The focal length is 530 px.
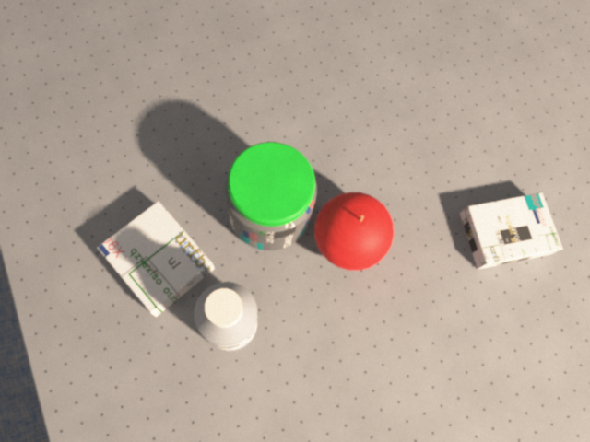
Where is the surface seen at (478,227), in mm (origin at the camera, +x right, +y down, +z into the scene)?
(193, 7, 562)

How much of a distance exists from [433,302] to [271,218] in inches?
8.10

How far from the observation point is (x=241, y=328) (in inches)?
17.75

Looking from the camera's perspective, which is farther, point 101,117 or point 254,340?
point 101,117

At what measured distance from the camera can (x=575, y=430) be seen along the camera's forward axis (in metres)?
0.531

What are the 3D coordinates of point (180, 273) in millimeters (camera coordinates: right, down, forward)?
(-112, 51, 522)

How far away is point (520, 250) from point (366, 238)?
0.582 feet

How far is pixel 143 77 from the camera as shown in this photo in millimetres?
616

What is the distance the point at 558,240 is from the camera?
22.18 inches

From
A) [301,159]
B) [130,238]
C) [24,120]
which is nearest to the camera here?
[301,159]

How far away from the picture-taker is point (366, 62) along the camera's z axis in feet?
2.110

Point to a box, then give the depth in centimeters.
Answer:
(510, 230), 56.3 centimeters

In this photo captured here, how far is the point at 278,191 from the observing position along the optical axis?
0.484 metres

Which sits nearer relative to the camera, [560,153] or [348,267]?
[348,267]

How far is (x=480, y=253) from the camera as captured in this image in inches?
22.01

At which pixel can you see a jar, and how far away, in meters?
[270,195], 0.482 meters

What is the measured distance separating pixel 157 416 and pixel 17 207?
261mm

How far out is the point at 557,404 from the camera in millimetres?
537

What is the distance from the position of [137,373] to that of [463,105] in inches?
18.43

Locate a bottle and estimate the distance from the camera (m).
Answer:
(227, 316), 0.429 m
